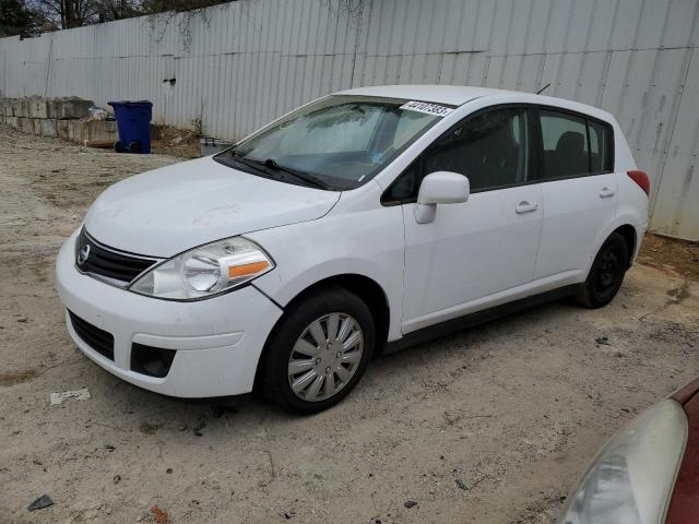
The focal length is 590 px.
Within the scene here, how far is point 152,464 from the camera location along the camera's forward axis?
2594 millimetres

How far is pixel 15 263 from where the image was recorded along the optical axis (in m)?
4.91

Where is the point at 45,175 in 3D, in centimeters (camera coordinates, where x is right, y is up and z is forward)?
(-465, 133, 895)

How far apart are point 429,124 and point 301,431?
180 cm

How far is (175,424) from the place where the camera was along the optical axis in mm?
2891

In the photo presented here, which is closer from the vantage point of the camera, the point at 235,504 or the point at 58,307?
the point at 235,504

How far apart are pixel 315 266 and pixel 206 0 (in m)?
13.7

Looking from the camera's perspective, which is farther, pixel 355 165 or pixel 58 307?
pixel 58 307

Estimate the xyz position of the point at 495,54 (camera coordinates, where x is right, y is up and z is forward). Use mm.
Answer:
(1945, 2776, 7812)

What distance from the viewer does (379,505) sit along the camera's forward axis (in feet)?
7.99

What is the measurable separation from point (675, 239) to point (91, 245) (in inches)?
243

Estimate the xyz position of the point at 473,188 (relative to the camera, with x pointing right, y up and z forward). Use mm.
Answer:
(731, 434, 3451)

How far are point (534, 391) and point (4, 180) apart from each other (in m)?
7.95

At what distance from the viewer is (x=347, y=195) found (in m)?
2.94

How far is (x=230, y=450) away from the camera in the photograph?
2723 mm

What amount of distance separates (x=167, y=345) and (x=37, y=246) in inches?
144

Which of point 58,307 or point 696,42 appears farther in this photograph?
point 696,42

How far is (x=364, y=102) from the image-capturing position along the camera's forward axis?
3.80 meters

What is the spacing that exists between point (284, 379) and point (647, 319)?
11.0 feet

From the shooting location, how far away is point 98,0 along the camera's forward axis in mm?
25188

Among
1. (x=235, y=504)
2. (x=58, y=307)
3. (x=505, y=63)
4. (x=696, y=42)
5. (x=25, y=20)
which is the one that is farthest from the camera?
(x=25, y=20)

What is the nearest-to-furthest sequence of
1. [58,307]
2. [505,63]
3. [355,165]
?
[355,165], [58,307], [505,63]

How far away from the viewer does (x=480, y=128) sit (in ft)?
11.6
